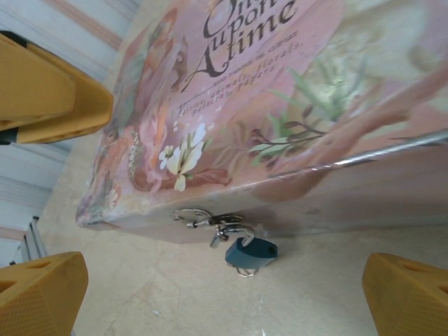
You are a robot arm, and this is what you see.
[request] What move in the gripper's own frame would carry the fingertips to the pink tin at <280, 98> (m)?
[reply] 0.02 m to the right, 0.05 m up, 0.03 m forward
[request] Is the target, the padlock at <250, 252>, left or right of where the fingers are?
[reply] right
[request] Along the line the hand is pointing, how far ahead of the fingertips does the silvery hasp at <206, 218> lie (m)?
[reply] 0.03 m
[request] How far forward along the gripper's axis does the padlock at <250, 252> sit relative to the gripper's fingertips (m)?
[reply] 0.05 m
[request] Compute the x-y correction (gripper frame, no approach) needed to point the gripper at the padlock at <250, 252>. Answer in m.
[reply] 0.01 m to the right, 0.04 m down
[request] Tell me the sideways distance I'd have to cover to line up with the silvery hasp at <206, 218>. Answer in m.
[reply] 0.01 m to the left
